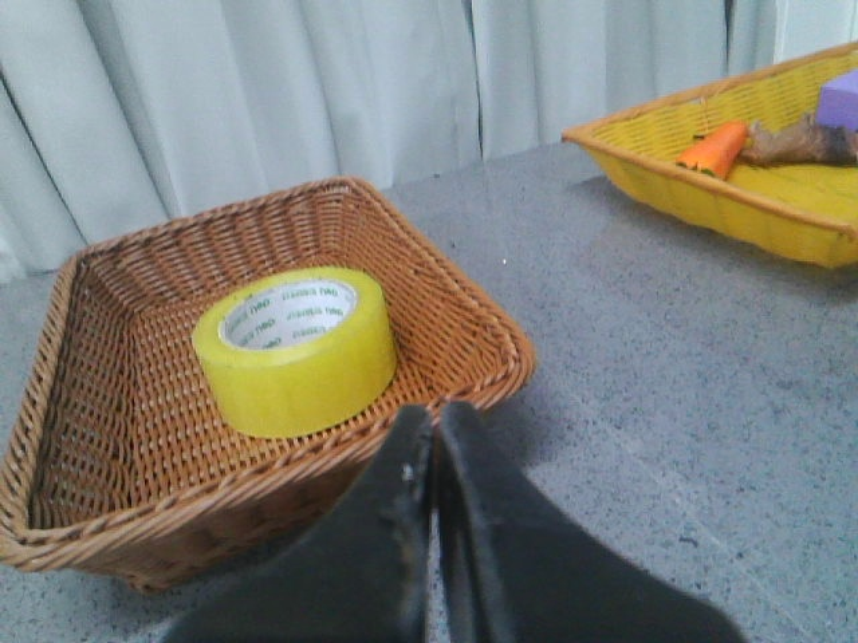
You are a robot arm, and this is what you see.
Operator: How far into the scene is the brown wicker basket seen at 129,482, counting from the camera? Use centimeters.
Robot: Around 35.6 centimeters.
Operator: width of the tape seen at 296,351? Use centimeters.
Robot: Maybe 10.5 centimeters.
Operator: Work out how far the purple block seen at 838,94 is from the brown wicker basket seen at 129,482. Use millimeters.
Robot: Roughly 632 millimeters in a straight line.
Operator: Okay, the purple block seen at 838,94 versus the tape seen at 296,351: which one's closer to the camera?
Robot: the tape
